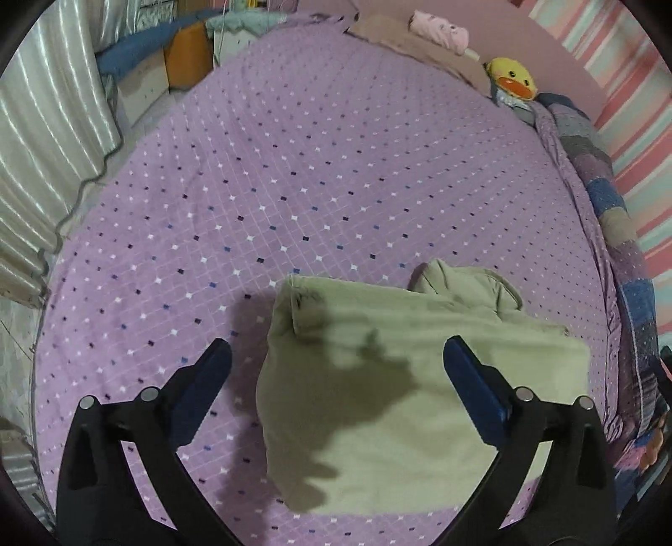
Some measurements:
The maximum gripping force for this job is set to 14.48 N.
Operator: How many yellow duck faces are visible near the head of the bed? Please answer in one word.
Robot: One
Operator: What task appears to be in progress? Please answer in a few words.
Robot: Folding a garment
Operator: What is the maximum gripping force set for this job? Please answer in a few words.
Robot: 14.48 N
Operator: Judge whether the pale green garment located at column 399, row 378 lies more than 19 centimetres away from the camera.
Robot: yes
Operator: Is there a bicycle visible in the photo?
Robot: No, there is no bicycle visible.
